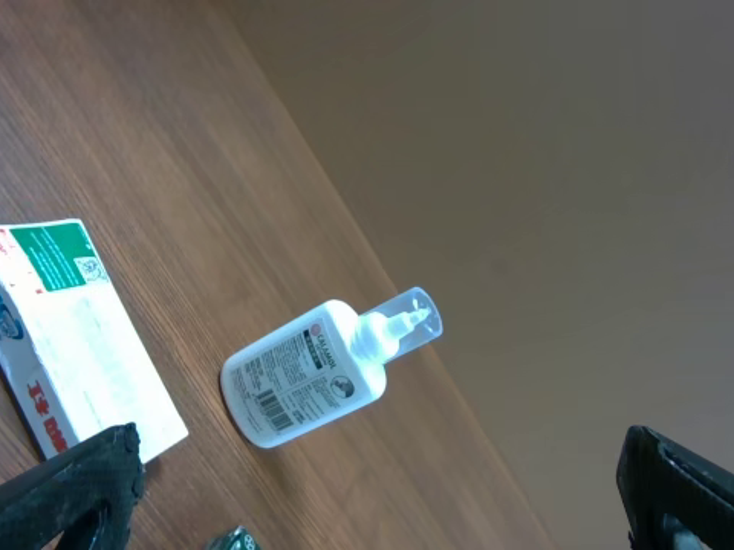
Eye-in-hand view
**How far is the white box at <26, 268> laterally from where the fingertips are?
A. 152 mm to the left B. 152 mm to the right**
A

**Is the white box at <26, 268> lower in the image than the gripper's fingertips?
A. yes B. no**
B

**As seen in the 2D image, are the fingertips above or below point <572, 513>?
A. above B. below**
A

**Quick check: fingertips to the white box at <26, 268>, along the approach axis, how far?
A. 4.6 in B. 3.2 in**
A

